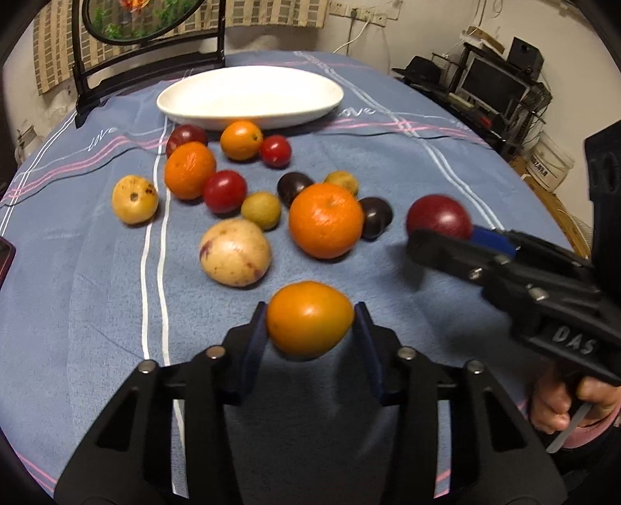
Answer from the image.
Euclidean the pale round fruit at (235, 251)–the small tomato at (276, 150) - 114 millimetres.
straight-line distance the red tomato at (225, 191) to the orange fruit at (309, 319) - 103 millimetres.
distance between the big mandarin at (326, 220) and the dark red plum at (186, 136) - 147 millimetres.
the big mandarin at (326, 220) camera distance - 131 millimetres.
